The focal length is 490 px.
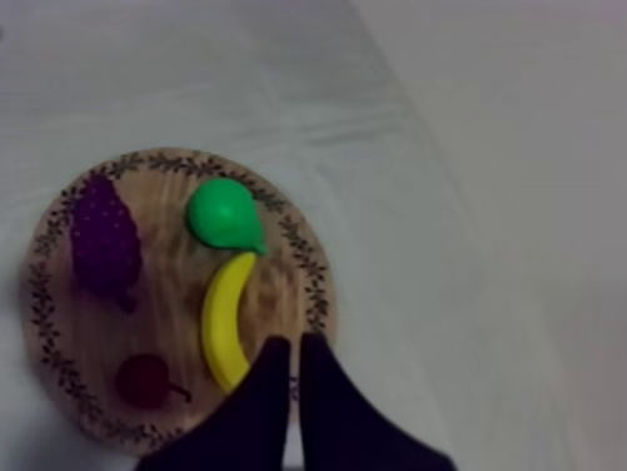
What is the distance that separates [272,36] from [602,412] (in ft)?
2.181

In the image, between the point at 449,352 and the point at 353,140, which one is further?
the point at 353,140

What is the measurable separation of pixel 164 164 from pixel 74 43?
0.653 ft

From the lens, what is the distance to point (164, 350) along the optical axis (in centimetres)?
41.4

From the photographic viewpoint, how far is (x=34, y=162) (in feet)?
1.398

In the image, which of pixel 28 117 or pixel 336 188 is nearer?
pixel 28 117

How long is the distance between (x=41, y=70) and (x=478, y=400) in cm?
61.6

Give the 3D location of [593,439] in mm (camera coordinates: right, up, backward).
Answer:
(384, -278, -544)

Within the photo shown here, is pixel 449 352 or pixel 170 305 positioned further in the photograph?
pixel 449 352

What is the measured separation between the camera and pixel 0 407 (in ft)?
1.113

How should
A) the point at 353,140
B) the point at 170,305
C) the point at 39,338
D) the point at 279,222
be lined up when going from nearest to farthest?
the point at 39,338
the point at 170,305
the point at 279,222
the point at 353,140

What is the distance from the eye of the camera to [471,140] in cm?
63.2

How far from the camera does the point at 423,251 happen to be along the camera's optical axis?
0.569 metres

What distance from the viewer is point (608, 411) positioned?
528mm

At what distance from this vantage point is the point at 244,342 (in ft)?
1.464

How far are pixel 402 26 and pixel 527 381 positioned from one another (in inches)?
20.18

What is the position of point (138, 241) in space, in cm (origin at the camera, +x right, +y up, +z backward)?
(-15.2, -0.5, -40.4)

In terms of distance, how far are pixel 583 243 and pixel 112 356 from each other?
536mm

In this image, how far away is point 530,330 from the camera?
57.1 cm

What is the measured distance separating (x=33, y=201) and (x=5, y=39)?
0.218 meters

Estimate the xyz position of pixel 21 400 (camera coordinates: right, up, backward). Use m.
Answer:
(-0.253, -0.143, -0.350)

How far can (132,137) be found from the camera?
1.567ft

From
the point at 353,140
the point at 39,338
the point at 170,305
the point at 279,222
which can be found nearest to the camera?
the point at 39,338
